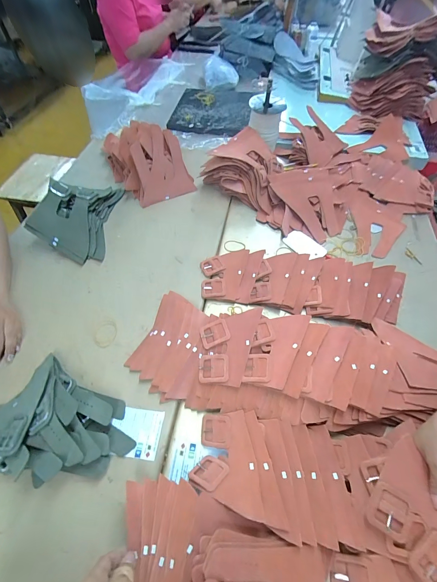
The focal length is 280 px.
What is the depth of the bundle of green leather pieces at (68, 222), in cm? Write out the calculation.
Edge pixels: (24, 223), (105, 248)
True size ~ 21.1 cm
Apparent size = sqrt((105 - 24)**2 + (248 - 223)**2) = 85 px
Distance = focal length * true size / apparent size = 280 * 21.1 / 85 = 69.5 cm
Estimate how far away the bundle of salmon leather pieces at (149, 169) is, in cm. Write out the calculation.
Edge pixels: (132, 121), (163, 201)
True size ~ 24.1 cm
Apparent size = sqrt((163 - 132)**2 + (201 - 121)**2) = 86 px
Distance = focal length * true size / apparent size = 280 * 24.1 / 86 = 78.5 cm
